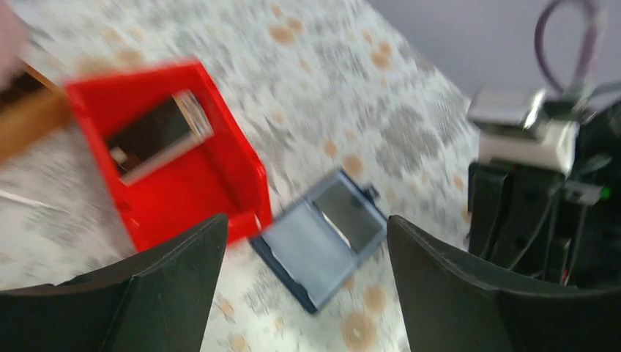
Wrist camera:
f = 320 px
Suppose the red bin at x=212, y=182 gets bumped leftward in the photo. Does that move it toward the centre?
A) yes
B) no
B
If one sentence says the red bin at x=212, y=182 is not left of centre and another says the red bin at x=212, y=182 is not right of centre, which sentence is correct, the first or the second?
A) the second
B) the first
A
